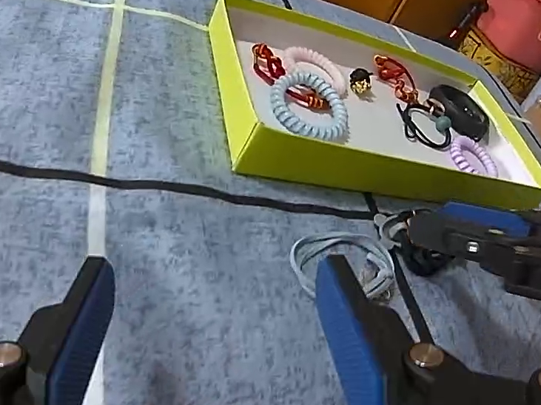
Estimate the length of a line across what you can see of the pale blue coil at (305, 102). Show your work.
Actual size ≈ 5.2 cm
Opposite edges: (270, 95), (346, 112)
Apparent size = sqrt((346 - 270)^2 + (112 - 95)^2) = 78 px
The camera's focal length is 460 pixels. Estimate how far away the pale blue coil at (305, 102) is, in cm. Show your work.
Distance = focal length * actual size / apparent size = 460 * 5.2 / 78 = 30.7 cm
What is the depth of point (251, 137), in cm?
22.2
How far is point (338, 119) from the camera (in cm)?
28.6
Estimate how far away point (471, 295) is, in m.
0.230
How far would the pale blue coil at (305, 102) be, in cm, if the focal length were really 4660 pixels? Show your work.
Distance = focal length * actual size / apparent size = 4660 * 5.2 / 78 = 310.7 cm
